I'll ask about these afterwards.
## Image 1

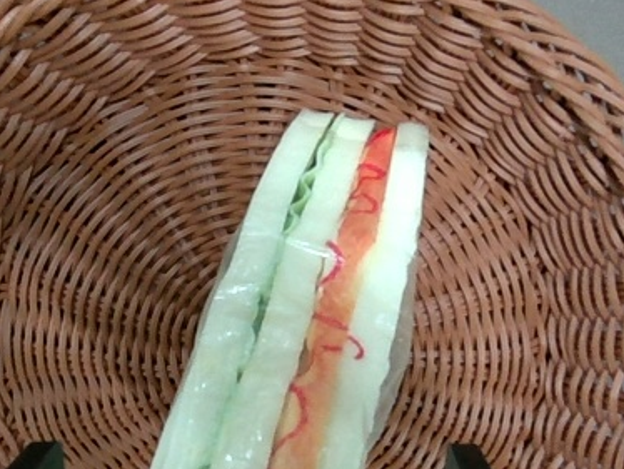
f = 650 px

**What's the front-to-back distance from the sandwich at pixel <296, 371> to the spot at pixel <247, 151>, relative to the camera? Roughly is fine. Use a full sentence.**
The spot at pixel <247, 151> sits deeper in the scene than the sandwich at pixel <296, 371>, by 8 cm.

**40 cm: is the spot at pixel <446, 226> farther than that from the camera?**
no

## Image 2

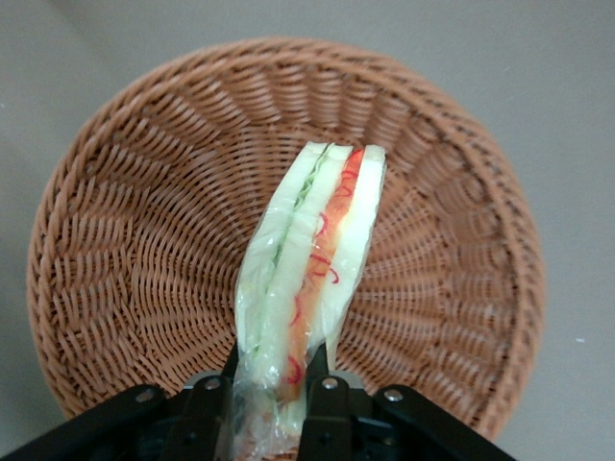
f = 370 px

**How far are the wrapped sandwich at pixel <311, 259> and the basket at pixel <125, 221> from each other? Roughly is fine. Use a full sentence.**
A straight line from the wrapped sandwich at pixel <311, 259> to the basket at pixel <125, 221> would be 15 cm long.

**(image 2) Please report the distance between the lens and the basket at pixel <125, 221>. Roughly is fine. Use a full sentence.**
The distance from the camera to the basket at pixel <125, 221> is 25 cm.

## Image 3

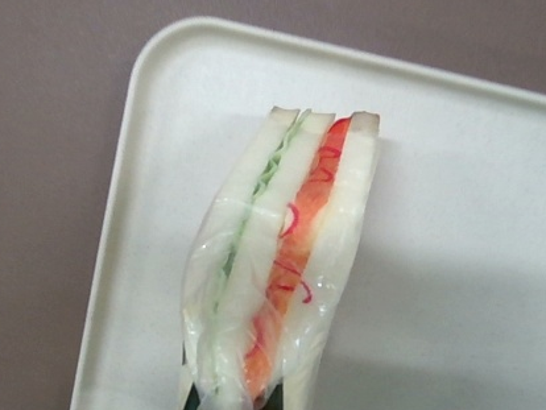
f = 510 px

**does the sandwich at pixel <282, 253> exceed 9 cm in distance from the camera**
yes

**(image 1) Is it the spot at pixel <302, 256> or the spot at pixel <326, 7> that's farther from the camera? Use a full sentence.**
When the spot at pixel <302, 256> and the spot at pixel <326, 7> are compared by camera distance, the farther is the spot at pixel <326, 7>.

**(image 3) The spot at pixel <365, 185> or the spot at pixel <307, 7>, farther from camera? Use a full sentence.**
Checking the spot at pixel <365, 185> against the spot at pixel <307, 7>, the farther from the camera turns out to be the spot at pixel <307, 7>.

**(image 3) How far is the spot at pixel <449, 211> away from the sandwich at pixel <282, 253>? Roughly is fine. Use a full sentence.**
The sandwich at pixel <282, 253> lies at a distance from the spot at pixel <449, 211> of about 11 cm.

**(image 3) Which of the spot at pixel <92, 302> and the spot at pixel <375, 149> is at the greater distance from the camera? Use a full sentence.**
Between the spot at pixel <92, 302> and the spot at pixel <375, 149>, the one lying at greater depth is the spot at pixel <92, 302>.

